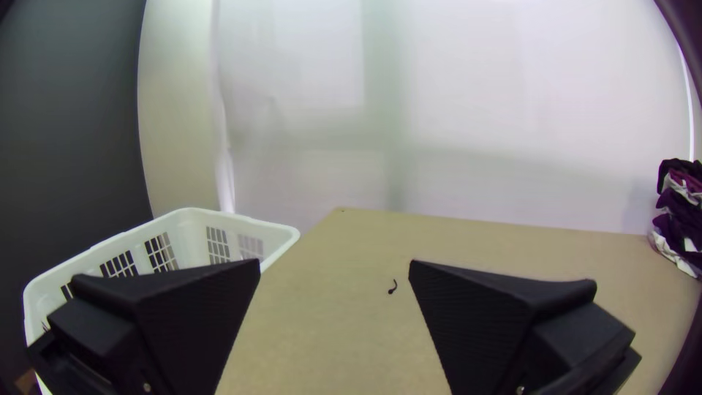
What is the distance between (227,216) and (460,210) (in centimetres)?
58.3

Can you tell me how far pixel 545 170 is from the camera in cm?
46.8

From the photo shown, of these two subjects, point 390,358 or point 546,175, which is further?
point 546,175

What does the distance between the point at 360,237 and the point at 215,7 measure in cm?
85.2

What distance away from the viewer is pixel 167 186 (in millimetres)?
907

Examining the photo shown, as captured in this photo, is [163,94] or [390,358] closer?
[390,358]

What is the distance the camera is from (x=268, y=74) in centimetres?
62.2

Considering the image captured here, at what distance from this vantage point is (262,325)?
0.823ft

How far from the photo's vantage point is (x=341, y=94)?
1.937 ft

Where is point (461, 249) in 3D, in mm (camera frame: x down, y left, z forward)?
(80, -220, 389)

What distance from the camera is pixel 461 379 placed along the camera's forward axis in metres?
0.061

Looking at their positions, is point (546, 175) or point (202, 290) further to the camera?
point (546, 175)

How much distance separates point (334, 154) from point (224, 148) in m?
0.372

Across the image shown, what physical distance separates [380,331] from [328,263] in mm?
154

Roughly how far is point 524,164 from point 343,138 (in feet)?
1.559

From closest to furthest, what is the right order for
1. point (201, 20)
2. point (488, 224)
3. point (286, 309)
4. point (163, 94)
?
point (286, 309)
point (488, 224)
point (201, 20)
point (163, 94)

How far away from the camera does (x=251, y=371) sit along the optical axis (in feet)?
0.618

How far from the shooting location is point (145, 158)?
0.916m

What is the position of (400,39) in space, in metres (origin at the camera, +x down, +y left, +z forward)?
(-0.390, -0.161, 0.500)

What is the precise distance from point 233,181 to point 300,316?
0.617 m

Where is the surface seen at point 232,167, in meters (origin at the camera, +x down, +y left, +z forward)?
(-0.110, 0.321, 0.757)

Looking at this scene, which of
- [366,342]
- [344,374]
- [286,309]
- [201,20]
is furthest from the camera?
[201,20]

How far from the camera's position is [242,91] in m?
0.662
